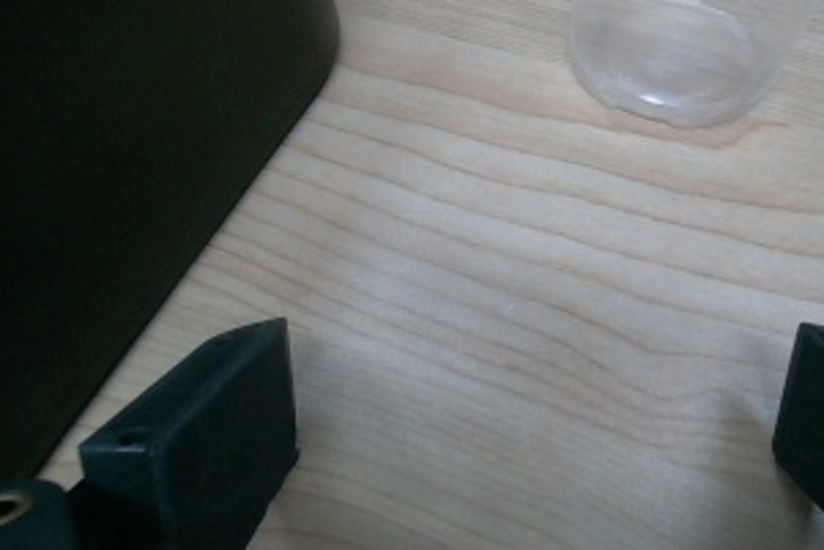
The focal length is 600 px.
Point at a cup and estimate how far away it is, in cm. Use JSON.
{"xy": [674, 58], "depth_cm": 14.2}
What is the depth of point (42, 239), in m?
0.08
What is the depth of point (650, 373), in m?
0.11
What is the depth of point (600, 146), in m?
0.13
